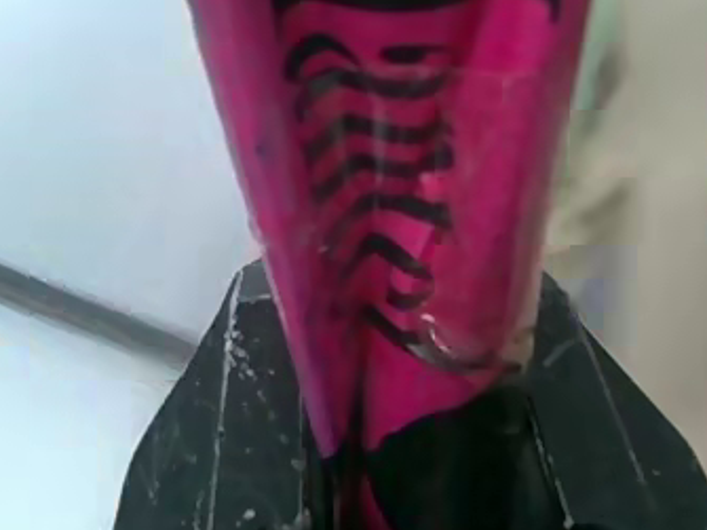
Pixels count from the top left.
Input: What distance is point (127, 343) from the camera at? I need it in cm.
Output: 76.9 centimetres
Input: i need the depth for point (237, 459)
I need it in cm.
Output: 6.2 centimetres
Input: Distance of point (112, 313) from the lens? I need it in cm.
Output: 76.6 centimetres
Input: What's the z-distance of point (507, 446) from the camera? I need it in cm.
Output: 6.5 centimetres
